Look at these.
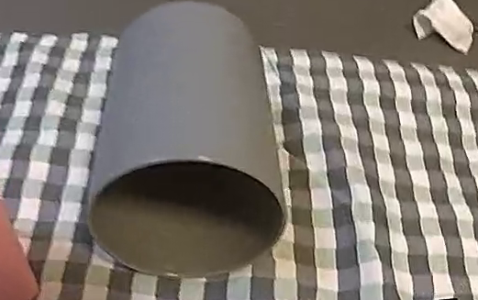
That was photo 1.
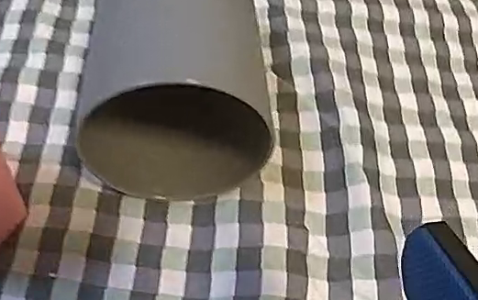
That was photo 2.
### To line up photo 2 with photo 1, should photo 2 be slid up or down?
down

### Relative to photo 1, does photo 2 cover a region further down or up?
down

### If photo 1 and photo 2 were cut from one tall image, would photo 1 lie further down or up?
up

